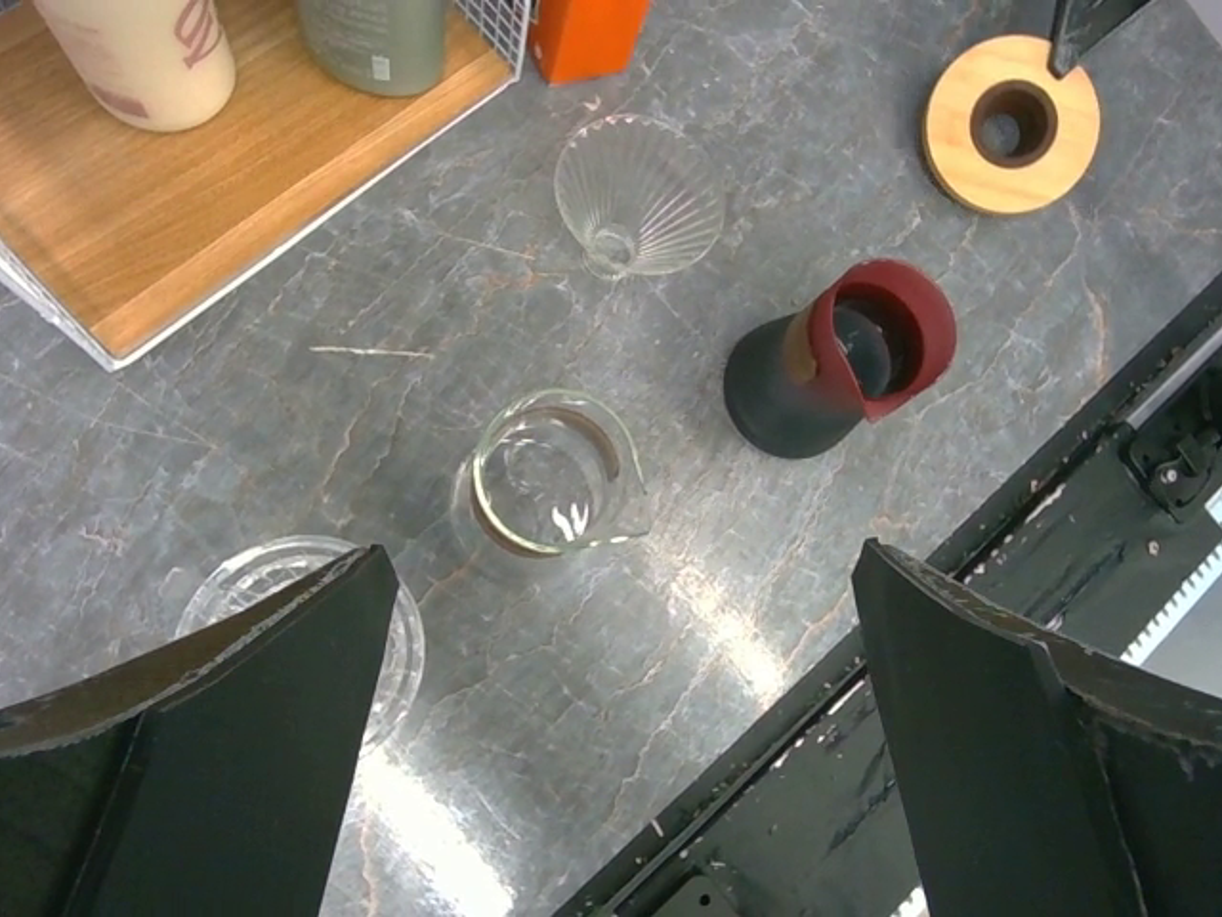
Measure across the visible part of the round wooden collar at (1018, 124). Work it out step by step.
True size ≈ 12.2 cm
Opposite edges: (925, 124), (1098, 124)
Size in the image = 1098 - 925 = 173 px
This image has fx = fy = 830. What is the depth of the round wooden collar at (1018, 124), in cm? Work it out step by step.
Depth = focal length × true size / size in the image = 830 × 12.2 / 173 = 58.5 cm
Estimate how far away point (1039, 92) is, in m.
0.57
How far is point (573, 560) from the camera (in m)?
0.49
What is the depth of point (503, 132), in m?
0.52
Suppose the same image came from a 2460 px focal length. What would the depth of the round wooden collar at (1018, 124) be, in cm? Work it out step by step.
Depth = focal length × true size / size in the image = 2460 × 12.2 / 173 = 173.5 cm
